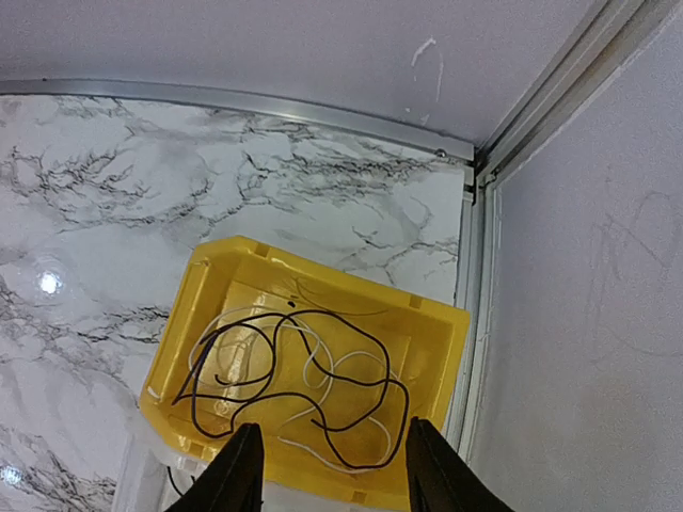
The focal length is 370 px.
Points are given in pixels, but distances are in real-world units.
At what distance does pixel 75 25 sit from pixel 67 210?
0.600ft

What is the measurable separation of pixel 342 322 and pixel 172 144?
0.699 ft

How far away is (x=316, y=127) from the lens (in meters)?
0.317

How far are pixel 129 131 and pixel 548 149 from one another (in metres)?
0.380

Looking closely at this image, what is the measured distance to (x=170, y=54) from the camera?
0.945 ft

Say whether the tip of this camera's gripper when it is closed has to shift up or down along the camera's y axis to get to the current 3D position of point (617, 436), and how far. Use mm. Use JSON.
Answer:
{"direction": "down", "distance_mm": 46}

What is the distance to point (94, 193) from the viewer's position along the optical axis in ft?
0.910

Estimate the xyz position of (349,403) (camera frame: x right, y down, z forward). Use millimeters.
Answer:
(12, 107, 247)

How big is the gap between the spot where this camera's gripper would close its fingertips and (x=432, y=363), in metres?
0.125

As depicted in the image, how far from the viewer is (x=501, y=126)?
12.03 inches

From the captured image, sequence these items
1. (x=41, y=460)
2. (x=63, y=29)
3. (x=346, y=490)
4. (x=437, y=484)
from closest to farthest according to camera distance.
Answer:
(x=437, y=484) < (x=346, y=490) < (x=41, y=460) < (x=63, y=29)

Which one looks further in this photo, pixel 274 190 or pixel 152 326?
pixel 274 190

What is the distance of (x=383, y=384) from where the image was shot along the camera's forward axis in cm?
25.0

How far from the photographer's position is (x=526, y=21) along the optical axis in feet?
0.649

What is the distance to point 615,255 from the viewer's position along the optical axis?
17.8 cm

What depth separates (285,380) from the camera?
9.73 inches

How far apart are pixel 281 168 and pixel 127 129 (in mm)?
159

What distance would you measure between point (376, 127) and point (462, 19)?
132 mm

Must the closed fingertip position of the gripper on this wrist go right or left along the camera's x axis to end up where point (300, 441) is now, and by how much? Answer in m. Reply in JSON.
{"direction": "left", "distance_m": 0.024}

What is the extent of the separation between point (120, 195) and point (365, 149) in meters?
0.219

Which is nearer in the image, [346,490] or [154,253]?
[346,490]

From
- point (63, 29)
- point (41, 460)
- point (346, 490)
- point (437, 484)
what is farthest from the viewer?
point (63, 29)

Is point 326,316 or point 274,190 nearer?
point 326,316

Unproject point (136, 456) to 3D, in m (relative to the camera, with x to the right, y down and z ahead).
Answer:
(-0.125, 0.128, 0.186)

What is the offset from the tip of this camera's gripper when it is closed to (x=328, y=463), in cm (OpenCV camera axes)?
(-0.4, 7.3, 10.1)

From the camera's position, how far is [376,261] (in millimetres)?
285

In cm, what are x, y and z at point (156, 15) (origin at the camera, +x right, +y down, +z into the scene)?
(-14.9, -20.1, 24.2)
